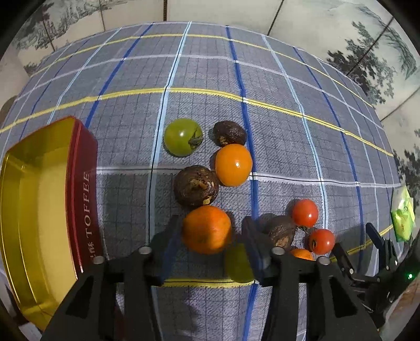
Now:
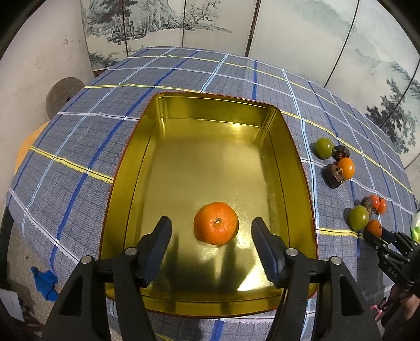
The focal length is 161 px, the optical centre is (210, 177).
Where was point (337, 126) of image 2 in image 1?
[255, 79]
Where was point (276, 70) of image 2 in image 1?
[177, 26]
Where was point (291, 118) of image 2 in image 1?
[144, 98]
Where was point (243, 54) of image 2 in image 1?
[161, 17]
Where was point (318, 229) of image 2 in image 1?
hidden
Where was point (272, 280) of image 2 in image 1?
on the gripper
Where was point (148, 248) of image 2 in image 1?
on the gripper
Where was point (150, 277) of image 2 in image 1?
on the gripper
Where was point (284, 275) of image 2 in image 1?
on the gripper
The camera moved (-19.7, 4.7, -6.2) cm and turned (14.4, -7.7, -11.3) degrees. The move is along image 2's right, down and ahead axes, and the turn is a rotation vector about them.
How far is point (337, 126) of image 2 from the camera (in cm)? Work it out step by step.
Same point in image 1: (255, 79)
Lens distortion: too large to triangulate
Depth by eye: about 30.1 cm
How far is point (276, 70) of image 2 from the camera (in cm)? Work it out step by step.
Same point in image 1: (177, 26)
Lens distortion: too large to triangulate
Depth by eye: about 42.1 cm
